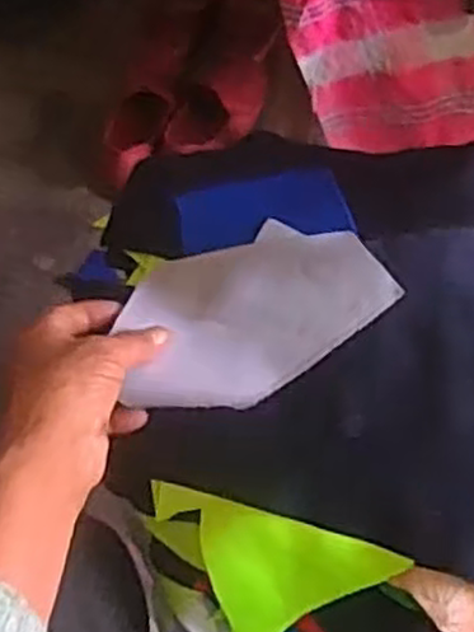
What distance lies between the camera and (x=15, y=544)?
0.410 metres

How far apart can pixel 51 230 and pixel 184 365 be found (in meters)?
0.618

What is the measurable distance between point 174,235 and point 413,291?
155 mm

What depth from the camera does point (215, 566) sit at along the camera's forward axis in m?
0.514

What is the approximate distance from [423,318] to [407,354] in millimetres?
24

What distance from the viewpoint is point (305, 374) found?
0.518 m

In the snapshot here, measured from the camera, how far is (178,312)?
0.533 metres

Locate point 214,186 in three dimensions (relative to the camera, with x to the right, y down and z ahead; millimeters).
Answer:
(-14, -83, 573)

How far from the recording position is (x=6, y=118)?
3.765ft

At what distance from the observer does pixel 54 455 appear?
1.411 feet

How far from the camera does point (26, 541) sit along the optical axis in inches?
16.37

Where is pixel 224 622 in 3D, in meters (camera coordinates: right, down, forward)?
(-0.006, 0.170, 0.524)

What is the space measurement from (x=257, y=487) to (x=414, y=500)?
86 mm

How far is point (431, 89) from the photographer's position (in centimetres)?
95.9

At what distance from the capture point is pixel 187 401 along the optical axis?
0.513 m

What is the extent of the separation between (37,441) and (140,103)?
30.52 inches

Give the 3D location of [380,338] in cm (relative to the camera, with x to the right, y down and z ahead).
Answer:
(8.3, 1.2, 52.0)
